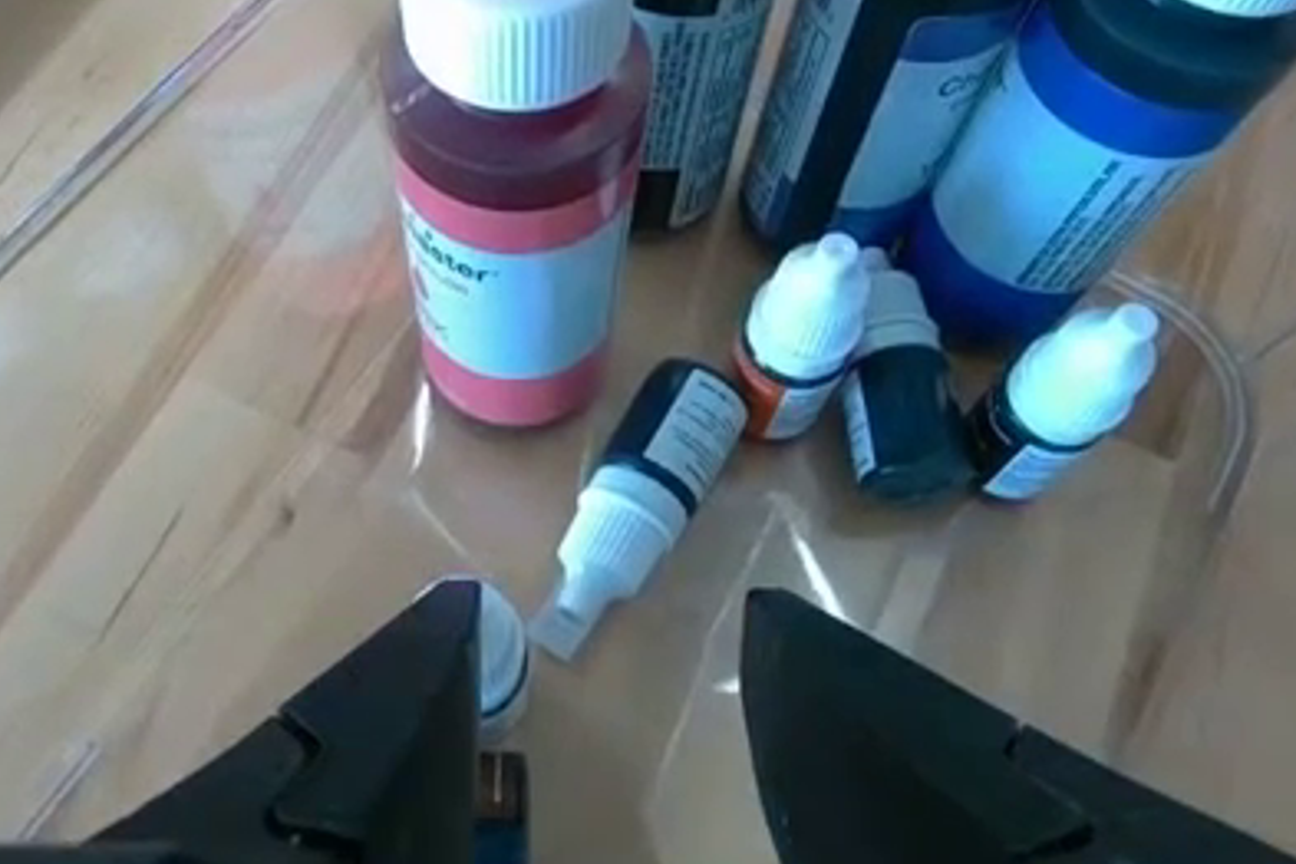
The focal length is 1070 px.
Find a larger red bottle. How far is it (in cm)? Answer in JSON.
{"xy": [516, 64], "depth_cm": 11.8}
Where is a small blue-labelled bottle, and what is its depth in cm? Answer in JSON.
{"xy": [1175, 21], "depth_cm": 13.2}
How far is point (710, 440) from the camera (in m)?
0.185
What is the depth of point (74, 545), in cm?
19.2
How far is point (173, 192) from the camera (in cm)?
22.5
